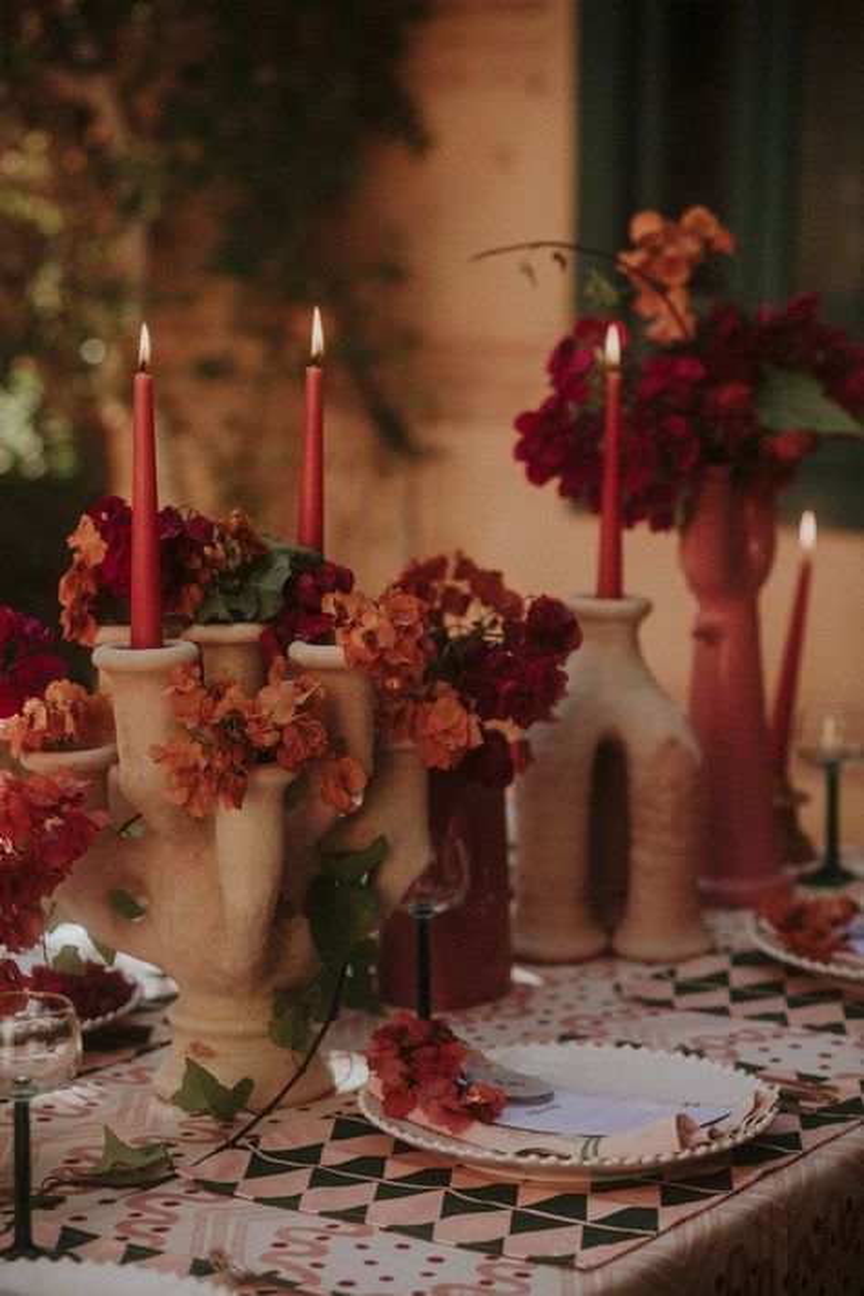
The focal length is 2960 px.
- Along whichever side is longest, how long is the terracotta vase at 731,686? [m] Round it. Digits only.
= 0.4
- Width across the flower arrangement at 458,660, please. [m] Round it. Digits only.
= 0.2
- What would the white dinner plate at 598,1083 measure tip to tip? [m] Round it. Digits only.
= 0.3
